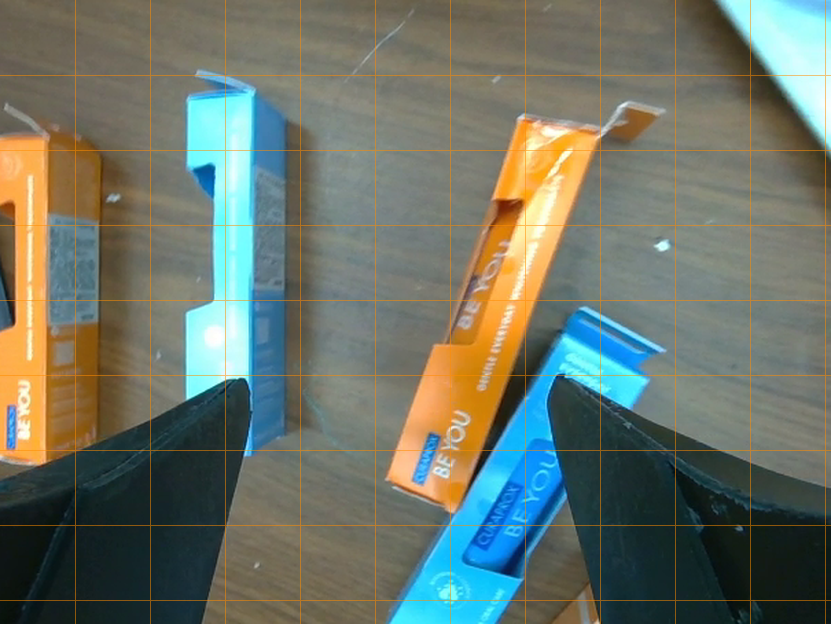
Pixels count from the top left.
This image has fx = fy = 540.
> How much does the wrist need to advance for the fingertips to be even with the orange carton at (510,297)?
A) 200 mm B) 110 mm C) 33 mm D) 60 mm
D)
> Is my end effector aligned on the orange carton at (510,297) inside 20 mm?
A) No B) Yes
A)
